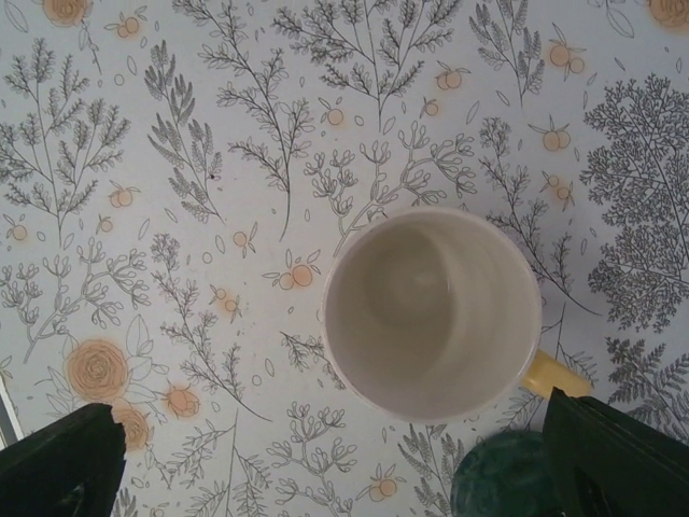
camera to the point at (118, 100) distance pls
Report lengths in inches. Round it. 11
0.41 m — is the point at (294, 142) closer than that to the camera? Yes
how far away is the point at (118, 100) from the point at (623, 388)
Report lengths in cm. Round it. 34
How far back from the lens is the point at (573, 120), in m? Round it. 0.26
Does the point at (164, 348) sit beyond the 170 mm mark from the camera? Yes
